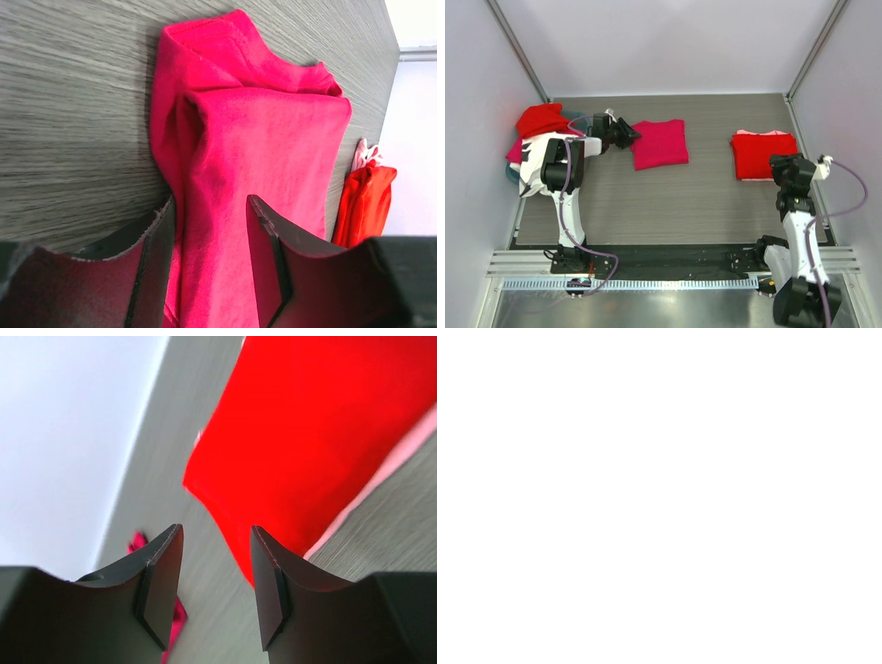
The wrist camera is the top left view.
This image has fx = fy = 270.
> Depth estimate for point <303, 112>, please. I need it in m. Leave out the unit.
0.206
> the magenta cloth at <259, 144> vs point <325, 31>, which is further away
point <325, 31>
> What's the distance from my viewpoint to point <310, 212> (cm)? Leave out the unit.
27.2
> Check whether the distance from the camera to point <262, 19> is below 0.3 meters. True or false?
true
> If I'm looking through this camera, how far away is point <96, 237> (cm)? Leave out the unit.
12.0
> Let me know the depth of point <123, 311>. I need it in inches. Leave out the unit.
2.6
